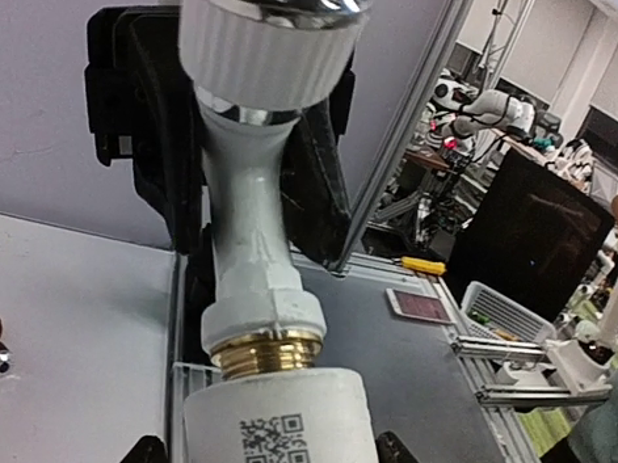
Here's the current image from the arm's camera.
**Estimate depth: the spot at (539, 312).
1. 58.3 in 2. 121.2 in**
1

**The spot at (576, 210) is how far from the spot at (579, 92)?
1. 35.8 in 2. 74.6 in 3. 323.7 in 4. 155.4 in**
4

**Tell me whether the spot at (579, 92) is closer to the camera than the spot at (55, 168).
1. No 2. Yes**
1

